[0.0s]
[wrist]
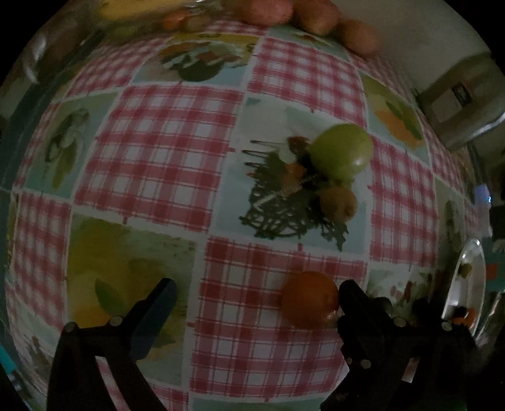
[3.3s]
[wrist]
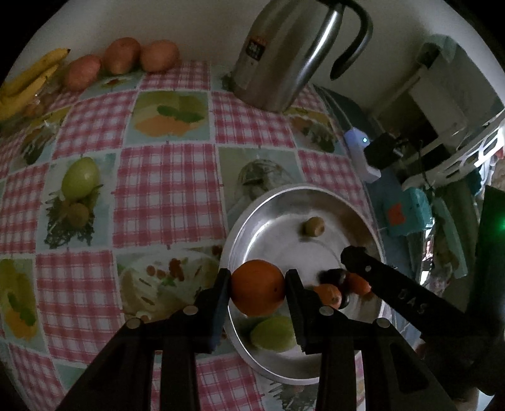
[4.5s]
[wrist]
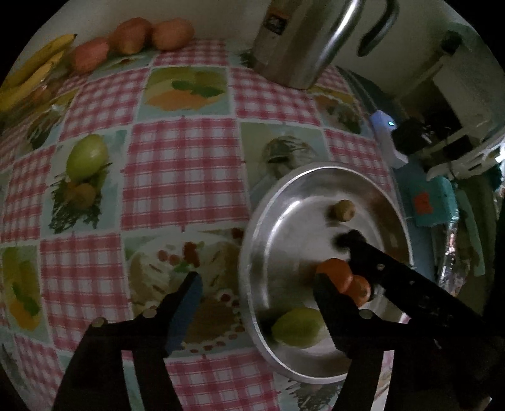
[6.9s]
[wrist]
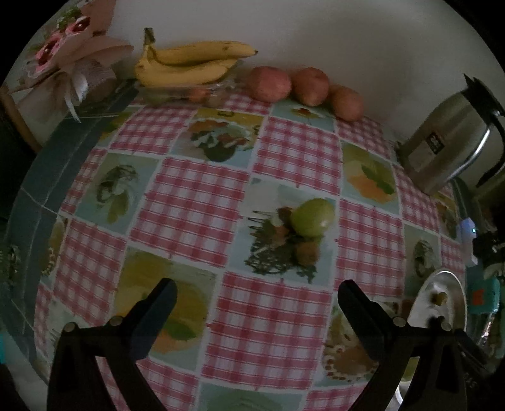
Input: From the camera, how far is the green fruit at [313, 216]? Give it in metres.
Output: Depth: 0.194 m.
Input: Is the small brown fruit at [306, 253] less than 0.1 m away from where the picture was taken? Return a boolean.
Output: False
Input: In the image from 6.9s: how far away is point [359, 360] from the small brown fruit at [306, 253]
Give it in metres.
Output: Looks like 0.161 m.
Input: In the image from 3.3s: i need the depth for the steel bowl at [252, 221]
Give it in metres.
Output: It's about 0.191 m away.
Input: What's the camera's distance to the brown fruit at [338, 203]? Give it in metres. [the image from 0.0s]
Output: Depth: 0.116 m.
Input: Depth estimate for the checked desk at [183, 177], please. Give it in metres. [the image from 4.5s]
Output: It's 0.173 m away.
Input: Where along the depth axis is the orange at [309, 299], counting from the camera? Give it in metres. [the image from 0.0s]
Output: Somewhere near 0.100 m.
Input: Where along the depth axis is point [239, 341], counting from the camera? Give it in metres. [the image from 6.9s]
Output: That's 0.172 m.
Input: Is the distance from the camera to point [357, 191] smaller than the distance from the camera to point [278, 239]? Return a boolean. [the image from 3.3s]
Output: False
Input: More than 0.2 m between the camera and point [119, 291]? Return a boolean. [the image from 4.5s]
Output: False
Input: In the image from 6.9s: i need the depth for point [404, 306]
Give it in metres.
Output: The camera is 0.197 m from point [404, 306].
